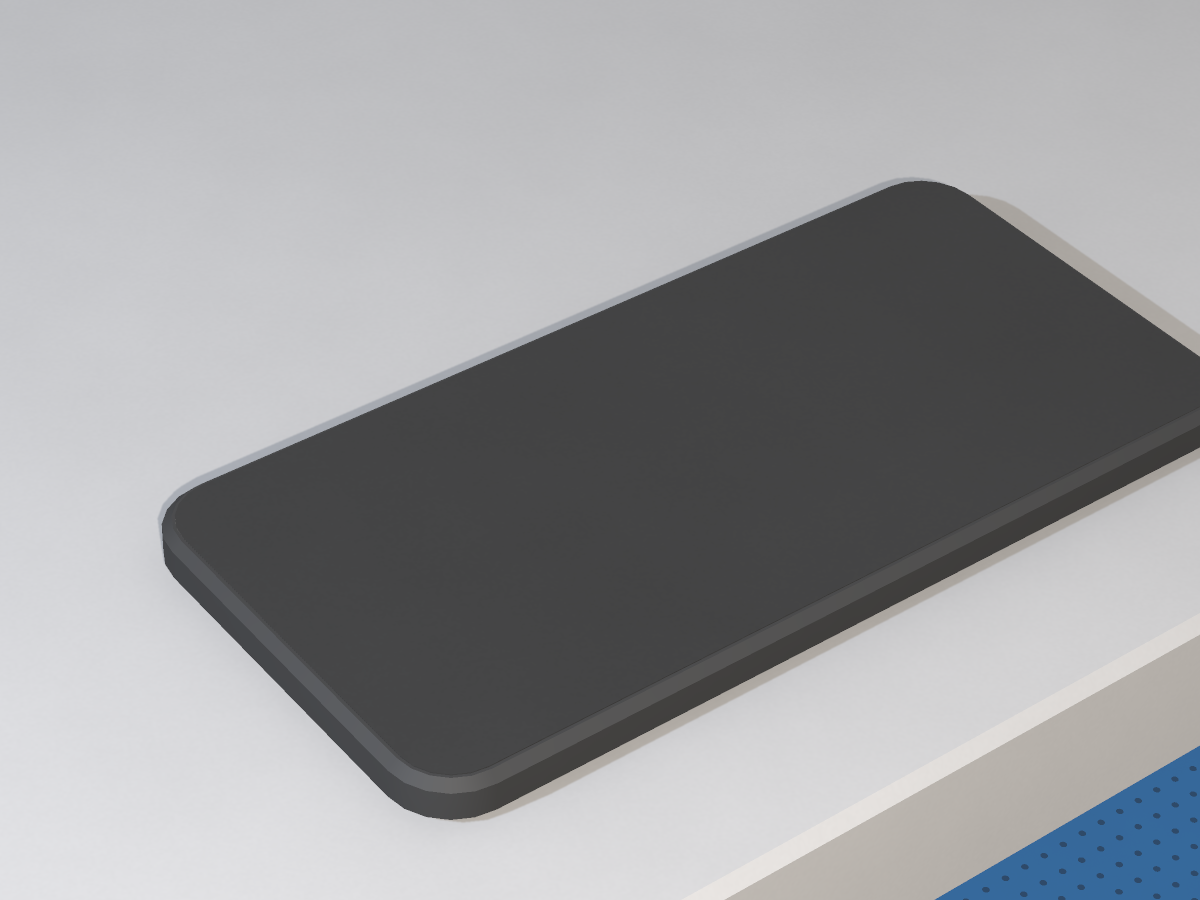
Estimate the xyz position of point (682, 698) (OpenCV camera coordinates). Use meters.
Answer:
(0.012, 0.035, 0.463)

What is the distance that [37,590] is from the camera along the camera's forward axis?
483 mm

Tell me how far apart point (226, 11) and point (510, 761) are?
0.209m

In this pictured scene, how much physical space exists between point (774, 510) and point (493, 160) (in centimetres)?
11.1

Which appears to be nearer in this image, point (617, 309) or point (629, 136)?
point (617, 309)

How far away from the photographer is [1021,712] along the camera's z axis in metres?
0.470

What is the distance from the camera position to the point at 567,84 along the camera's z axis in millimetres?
592

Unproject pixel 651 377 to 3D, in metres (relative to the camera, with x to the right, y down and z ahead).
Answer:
(0.008, -0.011, 0.514)

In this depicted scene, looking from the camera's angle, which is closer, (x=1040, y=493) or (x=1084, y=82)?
(x=1040, y=493)

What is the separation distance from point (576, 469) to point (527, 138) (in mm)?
101

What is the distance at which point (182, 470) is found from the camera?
1.657 ft

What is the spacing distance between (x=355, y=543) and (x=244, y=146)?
117 mm

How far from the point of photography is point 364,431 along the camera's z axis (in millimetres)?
501

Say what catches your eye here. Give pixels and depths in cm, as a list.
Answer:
- phone (678,492): 49.2 cm

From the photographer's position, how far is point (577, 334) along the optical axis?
521 mm

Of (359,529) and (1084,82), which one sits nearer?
(359,529)

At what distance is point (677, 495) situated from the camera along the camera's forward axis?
1.613 feet

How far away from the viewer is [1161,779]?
5.008ft
